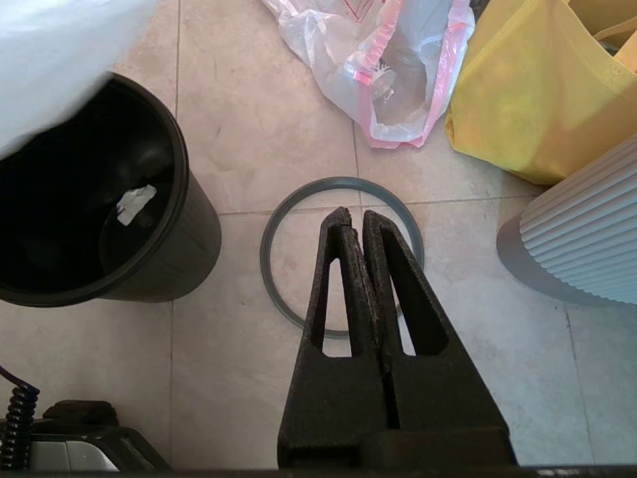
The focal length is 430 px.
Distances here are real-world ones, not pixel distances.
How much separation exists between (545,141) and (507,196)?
0.149 meters

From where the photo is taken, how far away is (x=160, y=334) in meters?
0.648

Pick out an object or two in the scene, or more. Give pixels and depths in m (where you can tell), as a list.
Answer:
- bin [186,251]: 0.514 m
- grey hoop [273,226]
- yellow tote [517,112]: 0.576 m
- full trash bag [385,74]

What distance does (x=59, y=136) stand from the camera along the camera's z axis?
0.539m

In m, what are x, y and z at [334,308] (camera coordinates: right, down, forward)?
(0.025, 0.107, 0.659)

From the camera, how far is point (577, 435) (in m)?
0.638

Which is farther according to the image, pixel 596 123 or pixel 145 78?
pixel 145 78

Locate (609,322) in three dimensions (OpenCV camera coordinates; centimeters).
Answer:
(46.9, 13.4, 67.2)

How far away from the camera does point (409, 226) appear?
0.676m

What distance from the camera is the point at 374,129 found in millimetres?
644

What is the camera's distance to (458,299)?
0.665 m

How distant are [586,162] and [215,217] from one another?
508 mm

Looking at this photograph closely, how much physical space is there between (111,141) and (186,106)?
16.5 cm

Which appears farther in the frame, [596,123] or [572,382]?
[572,382]

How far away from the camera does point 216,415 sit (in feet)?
2.054

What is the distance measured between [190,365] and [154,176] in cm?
29.8

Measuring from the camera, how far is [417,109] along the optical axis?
664 mm
